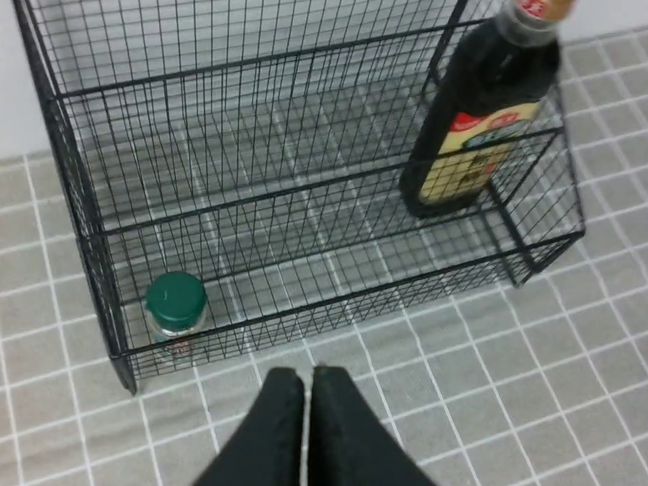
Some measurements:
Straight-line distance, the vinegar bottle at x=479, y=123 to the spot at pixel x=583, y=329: 26 centimeters.
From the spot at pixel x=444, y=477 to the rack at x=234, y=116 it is 40 centimeters.
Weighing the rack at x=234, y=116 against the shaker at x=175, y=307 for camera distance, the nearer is the shaker.
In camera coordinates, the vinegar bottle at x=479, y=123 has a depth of 47 centimeters.
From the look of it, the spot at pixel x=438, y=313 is 60 centimeters from the camera.
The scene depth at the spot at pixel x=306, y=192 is 64 centimeters.
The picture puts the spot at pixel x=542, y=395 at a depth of 58 centimeters.
